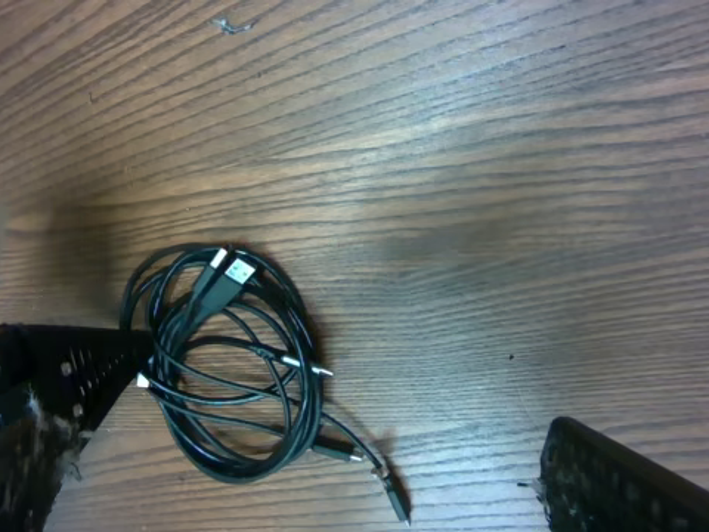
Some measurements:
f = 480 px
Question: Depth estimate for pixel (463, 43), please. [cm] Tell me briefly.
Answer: Looks like 22.3 cm.

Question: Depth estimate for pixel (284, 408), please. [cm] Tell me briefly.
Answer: Looks like 28.7 cm.

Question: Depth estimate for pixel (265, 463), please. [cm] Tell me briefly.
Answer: Looks like 29.1 cm.

